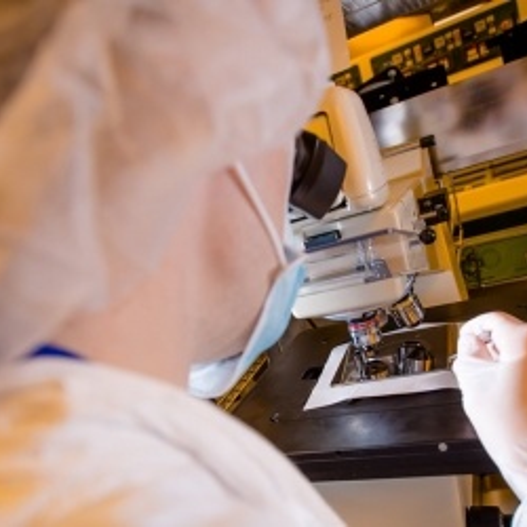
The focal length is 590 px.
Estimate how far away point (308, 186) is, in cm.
41.3
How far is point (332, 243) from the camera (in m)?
0.55
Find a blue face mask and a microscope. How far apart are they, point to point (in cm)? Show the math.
Blue face mask: pixel (266, 319), depth ≈ 34.3 cm
Microscope: pixel (369, 243), depth ≈ 55.6 cm
Difference in the image plane ≈ 11.6 cm
Depth difference = 55.6 - 34.3 = 21.3 cm
Straight-line distance = sqrt(difference in the image plane^2 + depth difference^2) = sqrt(11.6^2 + 21.3^2) = 24.3 cm
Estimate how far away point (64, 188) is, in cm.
21.7
